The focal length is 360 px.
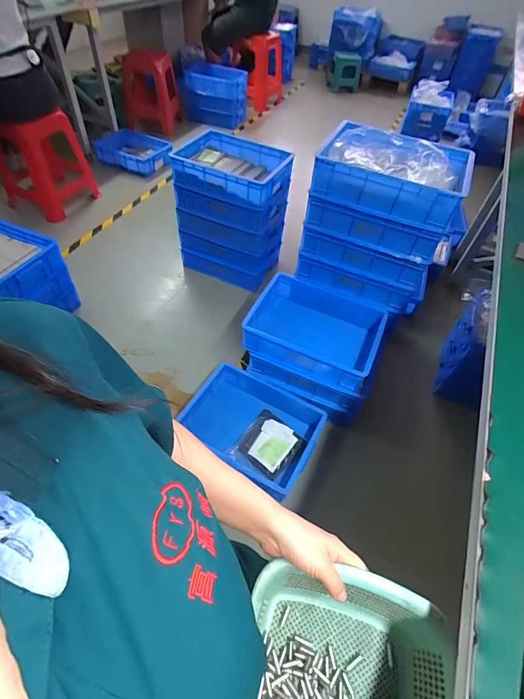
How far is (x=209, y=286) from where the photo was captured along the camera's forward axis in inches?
66.20

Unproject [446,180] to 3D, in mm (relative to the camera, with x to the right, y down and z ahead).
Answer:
(499, -457, 984)

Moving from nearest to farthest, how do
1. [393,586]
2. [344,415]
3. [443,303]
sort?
1. [393,586]
2. [344,415]
3. [443,303]

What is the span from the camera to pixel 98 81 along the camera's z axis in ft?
7.220

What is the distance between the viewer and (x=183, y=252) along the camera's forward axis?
166.6 cm

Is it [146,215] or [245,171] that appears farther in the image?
[146,215]

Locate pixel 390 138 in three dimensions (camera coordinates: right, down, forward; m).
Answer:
(0.375, -0.616, 1.061)

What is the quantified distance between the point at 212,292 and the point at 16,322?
1499 millimetres

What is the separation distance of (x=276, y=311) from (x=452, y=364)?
0.663 m

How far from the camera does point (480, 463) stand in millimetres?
430

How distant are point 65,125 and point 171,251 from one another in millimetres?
751

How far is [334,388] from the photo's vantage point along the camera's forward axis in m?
1.139

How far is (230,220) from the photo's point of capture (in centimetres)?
144.7

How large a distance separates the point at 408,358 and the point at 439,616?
1.123m

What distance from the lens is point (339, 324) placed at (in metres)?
1.308

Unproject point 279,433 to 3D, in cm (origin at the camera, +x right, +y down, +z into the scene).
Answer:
(5.7, 27.8, 119.5)

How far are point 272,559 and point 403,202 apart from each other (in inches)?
35.23

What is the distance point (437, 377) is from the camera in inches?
54.45

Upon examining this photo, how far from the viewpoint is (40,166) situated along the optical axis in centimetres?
167.2

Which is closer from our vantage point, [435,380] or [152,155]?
[435,380]

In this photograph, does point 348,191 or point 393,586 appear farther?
point 348,191

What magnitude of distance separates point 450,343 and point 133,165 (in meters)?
1.950

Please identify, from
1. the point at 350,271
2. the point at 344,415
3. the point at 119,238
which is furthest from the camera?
the point at 119,238
